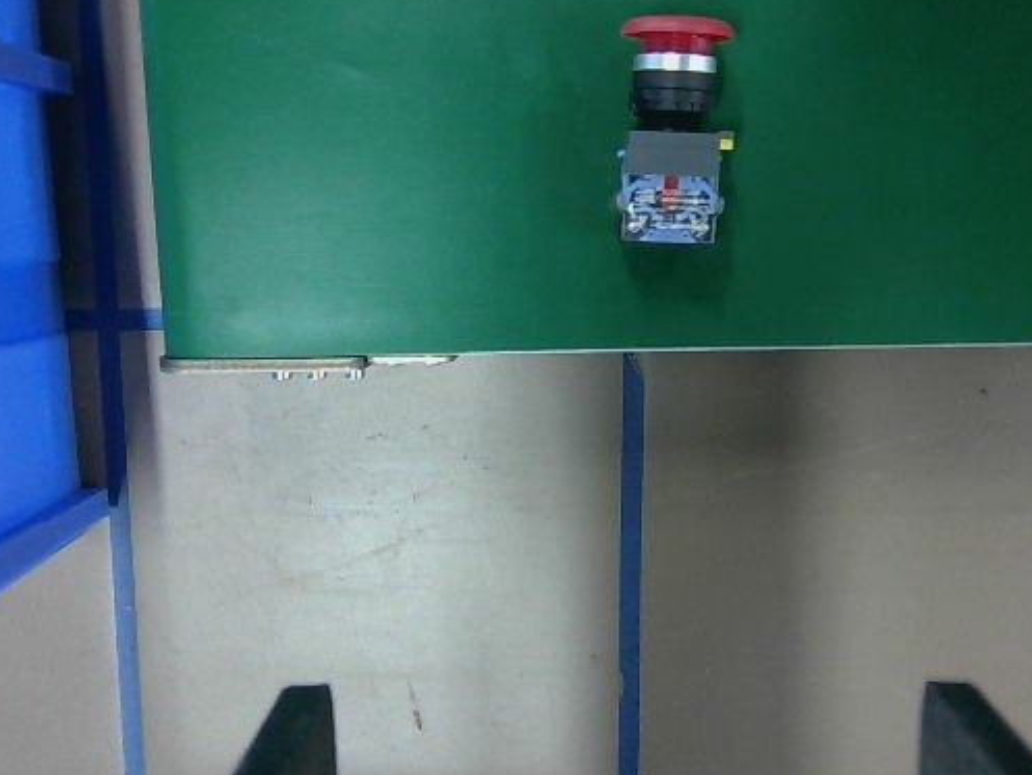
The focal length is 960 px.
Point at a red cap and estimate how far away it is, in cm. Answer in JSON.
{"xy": [669, 32], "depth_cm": 34.6}
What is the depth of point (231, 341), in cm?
37.0
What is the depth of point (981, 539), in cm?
45.2
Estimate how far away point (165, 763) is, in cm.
46.7
